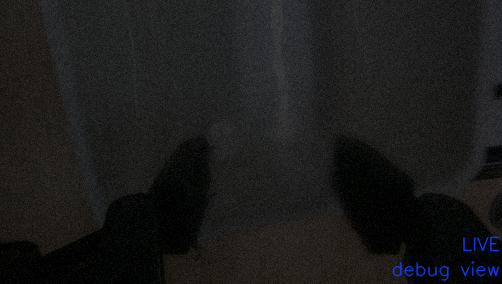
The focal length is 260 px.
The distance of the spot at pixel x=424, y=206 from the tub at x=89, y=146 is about 111 millimetres.
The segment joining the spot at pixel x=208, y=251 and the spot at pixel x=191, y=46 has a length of 188 millimetres.
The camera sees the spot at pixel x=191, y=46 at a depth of 214 millimetres.
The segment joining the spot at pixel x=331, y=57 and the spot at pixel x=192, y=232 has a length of 205 millimetres.
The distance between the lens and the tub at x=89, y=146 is 98 millimetres.
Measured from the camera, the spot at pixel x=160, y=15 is 207 millimetres away.
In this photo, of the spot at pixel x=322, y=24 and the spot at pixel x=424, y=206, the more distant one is the spot at pixel x=322, y=24.
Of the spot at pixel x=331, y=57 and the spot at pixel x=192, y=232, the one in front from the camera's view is the spot at pixel x=192, y=232.
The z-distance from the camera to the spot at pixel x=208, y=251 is 248 millimetres.
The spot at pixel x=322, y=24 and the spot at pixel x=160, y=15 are 137 millimetres apart.
